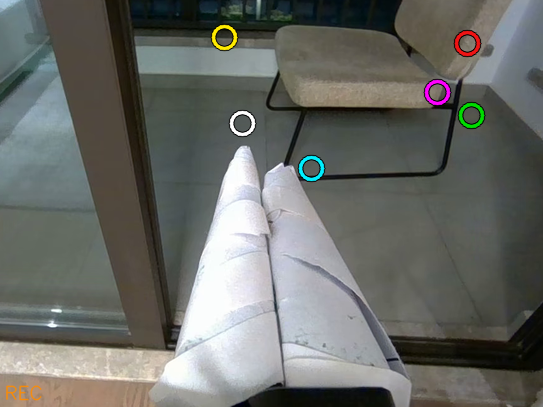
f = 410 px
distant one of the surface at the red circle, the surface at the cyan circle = the surface at the cyan circle
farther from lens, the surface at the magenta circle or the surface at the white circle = the surface at the white circle
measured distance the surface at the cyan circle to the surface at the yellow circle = 2.9 ft
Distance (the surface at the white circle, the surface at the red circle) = 3.1 ft
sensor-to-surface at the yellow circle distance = 6.9 ft
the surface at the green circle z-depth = 6.8 ft
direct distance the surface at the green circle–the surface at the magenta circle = 2.2 ft
